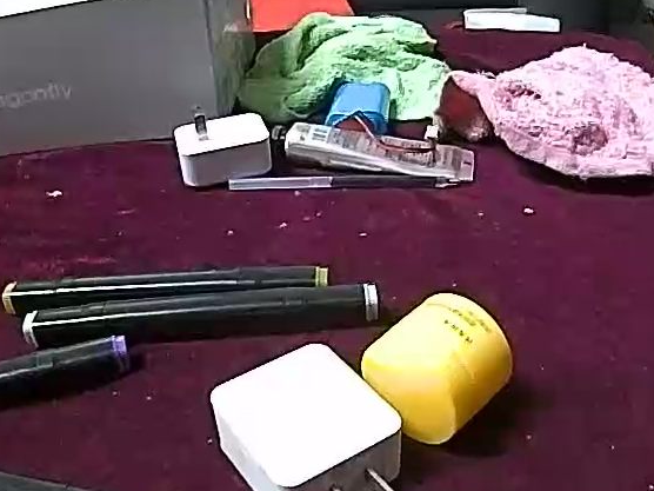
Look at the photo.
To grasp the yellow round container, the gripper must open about 4.2 cm.
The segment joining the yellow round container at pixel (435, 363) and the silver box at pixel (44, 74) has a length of 31.2 cm.
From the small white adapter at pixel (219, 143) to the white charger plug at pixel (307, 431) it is 20.7 cm.
